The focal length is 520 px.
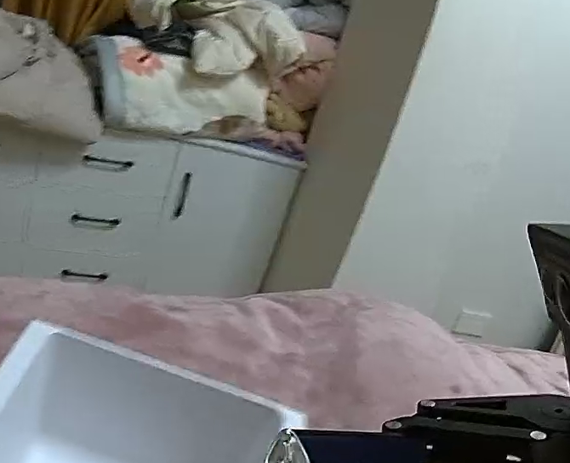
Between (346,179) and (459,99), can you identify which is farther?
(346,179)

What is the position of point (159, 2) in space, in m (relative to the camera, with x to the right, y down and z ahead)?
(-0.292, -0.638, 1.307)

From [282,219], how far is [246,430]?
50.58 inches

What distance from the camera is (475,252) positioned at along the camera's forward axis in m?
1.54

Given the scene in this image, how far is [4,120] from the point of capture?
3.652 feet

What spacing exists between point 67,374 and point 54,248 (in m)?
1.15

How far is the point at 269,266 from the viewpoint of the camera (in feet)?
5.39

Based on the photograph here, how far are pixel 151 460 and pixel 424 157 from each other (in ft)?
3.64

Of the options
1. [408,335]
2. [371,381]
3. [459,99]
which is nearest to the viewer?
[371,381]

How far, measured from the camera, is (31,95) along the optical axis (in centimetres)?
110.9

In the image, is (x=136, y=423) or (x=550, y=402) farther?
(x=136, y=423)

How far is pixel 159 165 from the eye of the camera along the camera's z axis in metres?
1.37

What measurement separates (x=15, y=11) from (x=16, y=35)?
0.45 metres

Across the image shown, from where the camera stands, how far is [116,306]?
1.576 ft

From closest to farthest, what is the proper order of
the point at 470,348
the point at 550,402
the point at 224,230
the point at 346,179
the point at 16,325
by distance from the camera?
the point at 550,402, the point at 16,325, the point at 470,348, the point at 346,179, the point at 224,230

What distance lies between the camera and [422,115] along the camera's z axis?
1.23 meters

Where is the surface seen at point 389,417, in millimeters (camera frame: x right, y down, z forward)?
(105, 171, 478)

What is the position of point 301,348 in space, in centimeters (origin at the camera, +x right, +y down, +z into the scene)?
(1.8, 12.2, 54.6)

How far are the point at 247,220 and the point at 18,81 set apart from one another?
0.75 metres

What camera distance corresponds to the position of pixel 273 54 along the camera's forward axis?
131.5 centimetres

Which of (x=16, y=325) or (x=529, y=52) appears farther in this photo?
(x=529, y=52)

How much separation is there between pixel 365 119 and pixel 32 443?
1170mm

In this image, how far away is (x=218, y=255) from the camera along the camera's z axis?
5.129 ft
